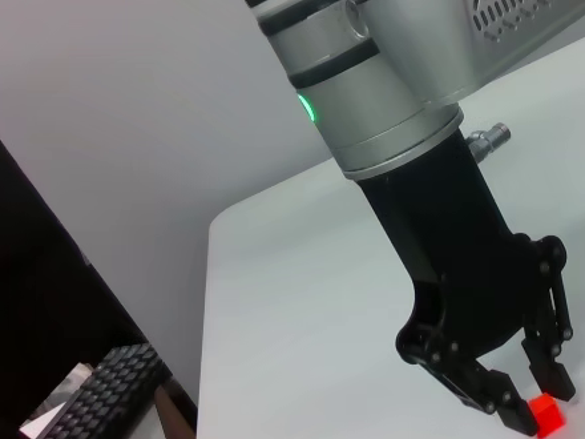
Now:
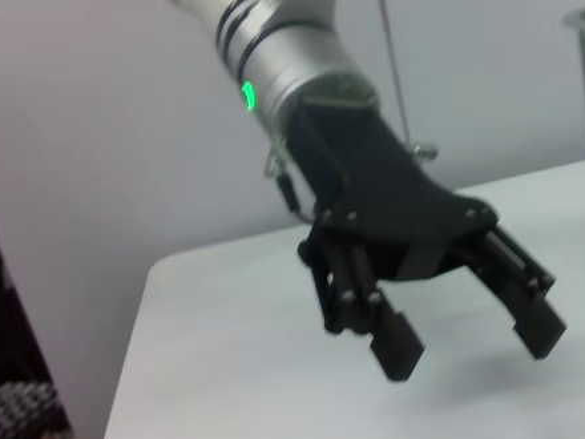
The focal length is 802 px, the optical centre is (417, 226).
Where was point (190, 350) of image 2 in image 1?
[260, 303]
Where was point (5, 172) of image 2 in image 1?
[54, 165]
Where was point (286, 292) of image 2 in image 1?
[337, 228]
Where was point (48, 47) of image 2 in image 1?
[60, 37]
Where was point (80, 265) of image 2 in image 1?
[146, 236]
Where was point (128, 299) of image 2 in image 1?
[197, 258]
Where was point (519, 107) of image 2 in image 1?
out of view
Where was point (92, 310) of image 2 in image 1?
[168, 274]
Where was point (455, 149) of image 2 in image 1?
hidden
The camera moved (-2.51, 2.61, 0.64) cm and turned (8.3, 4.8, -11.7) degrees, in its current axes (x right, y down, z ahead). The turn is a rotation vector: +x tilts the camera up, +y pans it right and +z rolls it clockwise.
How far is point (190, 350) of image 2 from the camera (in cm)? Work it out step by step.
In image 1: (260, 303)
Lens distortion: small
Without the rotation = (260, 303) rotated by (-8.3, -4.8, 11.7) degrees = (160, 383)
Disparity in y = 383 - 350 = 33 px
Pixels from centre = 383 - 226 = 157 px
Depth = (focal length * move down - pixels from centre * move ahead) / disparity = (802 * 2.61 - 157 * 0.64) / 33 = (2093.22 - 100.48) / 33 = 1992.74 / 33 = 60.4 cm
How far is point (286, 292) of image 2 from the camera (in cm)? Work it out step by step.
In image 1: (337, 228)
Lens distortion: small
Without the rotation = (337, 228) rotated by (-8.3, -4.8, 11.7) degrees = (257, 321)
Disparity in x = 257 - 286 = -29 px
Pixels from centre = 257 - 417 = -160 px
Depth = (focal length * move right - pixels from centre * move ahead) / disparity = (802 * (-2.51) - (-160) * 0.64) / (-29) = (-2013.02 - (-102.4)) / (-29) = -1910.62 / (-29) = 65.9 cm
